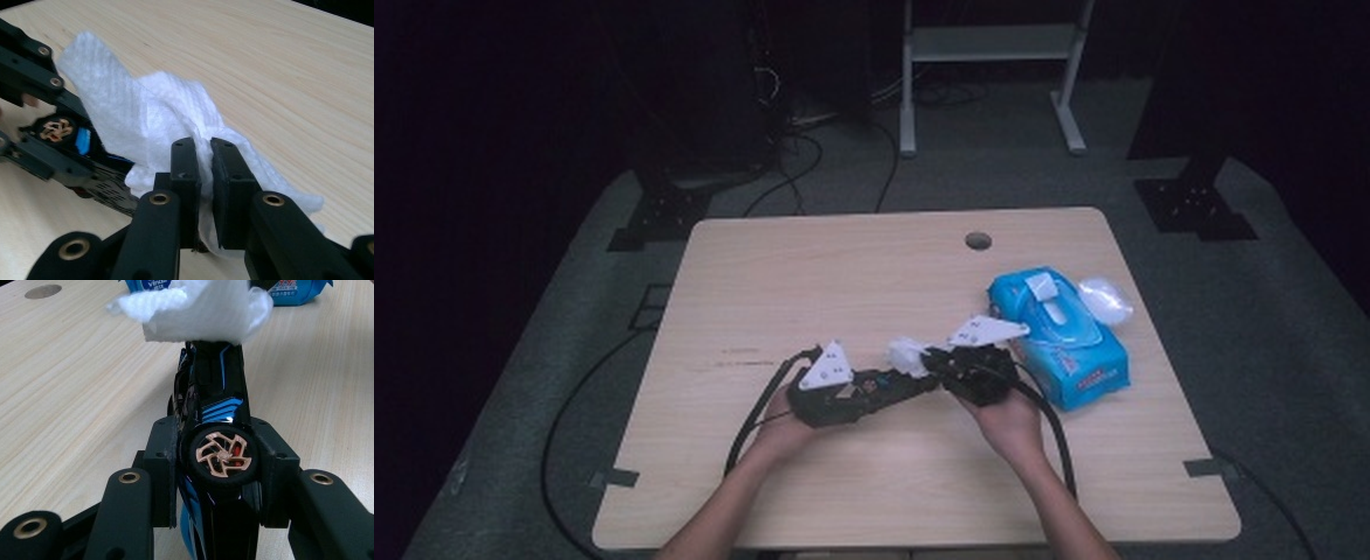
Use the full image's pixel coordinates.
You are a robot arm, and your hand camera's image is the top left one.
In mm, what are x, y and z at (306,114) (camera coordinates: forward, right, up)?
(244, 113, 24)

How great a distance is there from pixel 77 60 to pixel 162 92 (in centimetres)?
3.6

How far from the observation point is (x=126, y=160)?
128mm

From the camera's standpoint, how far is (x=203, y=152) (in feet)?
0.328

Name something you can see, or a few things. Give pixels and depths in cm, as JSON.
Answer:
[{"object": "soft wipe", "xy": [151, 125], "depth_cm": 10.1}]

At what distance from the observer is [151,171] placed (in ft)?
0.332

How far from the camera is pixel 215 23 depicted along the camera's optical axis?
0.352 metres

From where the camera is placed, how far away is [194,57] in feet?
0.978

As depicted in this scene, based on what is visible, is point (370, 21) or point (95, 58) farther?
point (370, 21)

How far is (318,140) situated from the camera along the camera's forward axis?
0.224m

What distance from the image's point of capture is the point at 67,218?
170 millimetres

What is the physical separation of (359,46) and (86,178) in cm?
36.0

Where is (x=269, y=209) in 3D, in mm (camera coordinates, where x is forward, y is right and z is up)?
(65, 21, -18)

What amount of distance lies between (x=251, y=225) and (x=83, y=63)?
0.280 ft

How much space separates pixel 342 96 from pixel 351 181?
105 millimetres

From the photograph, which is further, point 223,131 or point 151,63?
point 151,63

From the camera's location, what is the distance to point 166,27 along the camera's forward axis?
34.2 centimetres

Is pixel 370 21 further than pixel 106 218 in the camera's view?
Yes
